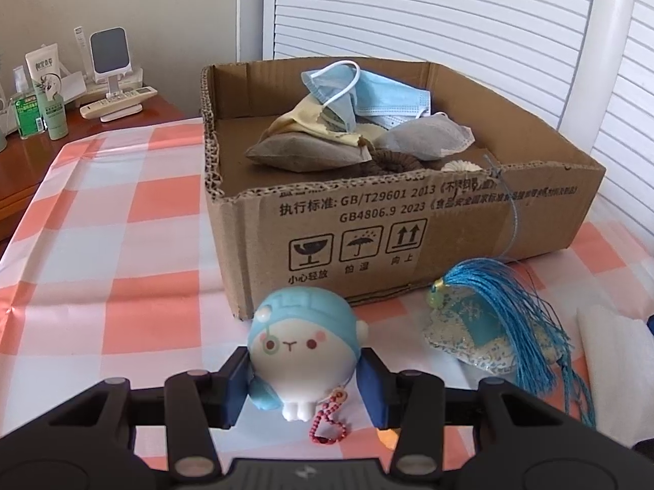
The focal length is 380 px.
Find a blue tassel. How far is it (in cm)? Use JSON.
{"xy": [506, 310], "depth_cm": 16.1}
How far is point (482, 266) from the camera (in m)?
0.172
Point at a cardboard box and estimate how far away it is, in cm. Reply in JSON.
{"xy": [411, 229], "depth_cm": 17.6}
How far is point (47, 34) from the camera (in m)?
0.541
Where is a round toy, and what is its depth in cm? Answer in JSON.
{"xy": [304, 346], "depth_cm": 12.8}
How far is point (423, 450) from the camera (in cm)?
6.4
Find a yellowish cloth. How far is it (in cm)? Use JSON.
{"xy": [310, 121], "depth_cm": 26.1}
